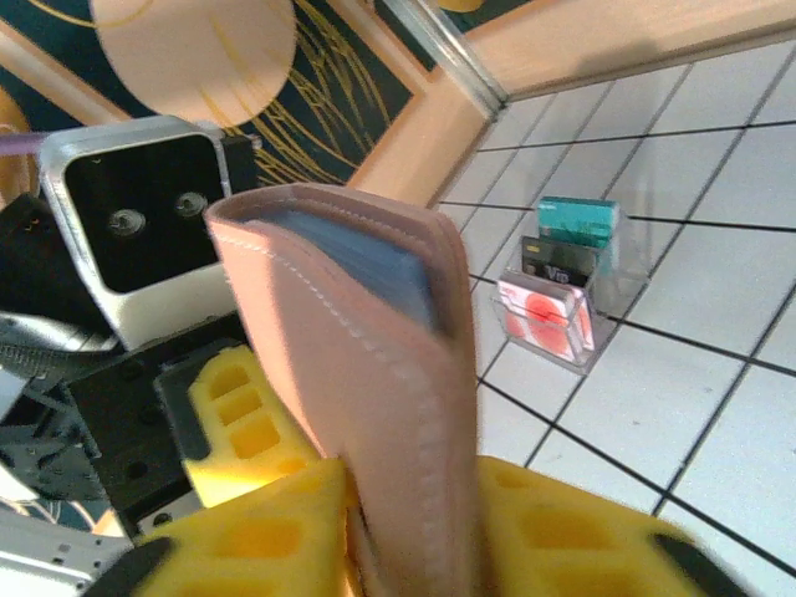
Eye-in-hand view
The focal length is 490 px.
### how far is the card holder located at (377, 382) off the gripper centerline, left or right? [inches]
left by 0.2

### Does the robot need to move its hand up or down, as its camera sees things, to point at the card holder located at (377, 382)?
up

